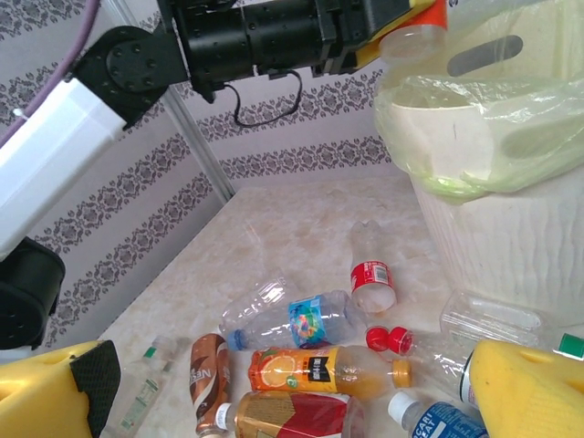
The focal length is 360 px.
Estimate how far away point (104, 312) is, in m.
0.85
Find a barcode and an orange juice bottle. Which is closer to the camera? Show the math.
Barcode: pixel (380, 273), depth ≈ 51.4 cm
Orange juice bottle: pixel (353, 370), depth ≈ 41.5 cm
Comparison: 41.5 < 51.4
Closer to the camera: orange juice bottle
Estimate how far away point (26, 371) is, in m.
0.07
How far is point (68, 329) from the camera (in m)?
0.79
